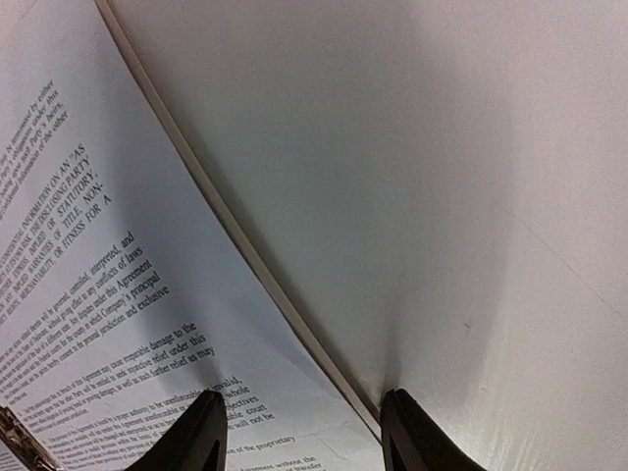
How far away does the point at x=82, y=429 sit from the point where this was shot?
About 4.8 in.
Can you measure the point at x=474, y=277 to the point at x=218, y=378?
About 3.2 in.
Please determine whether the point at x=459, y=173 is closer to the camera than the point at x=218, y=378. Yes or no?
Yes.
